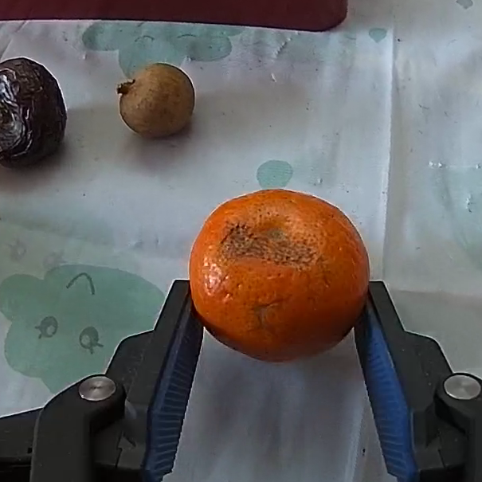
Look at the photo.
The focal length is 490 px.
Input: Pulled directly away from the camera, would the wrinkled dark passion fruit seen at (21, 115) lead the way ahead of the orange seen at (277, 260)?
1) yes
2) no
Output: 1
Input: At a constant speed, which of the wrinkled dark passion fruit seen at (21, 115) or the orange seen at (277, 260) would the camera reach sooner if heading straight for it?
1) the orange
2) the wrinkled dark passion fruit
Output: 1
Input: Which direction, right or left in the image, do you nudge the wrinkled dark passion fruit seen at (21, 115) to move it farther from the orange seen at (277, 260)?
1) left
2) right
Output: 1
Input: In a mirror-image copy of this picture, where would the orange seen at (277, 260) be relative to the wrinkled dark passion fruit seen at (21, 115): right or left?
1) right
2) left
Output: 2
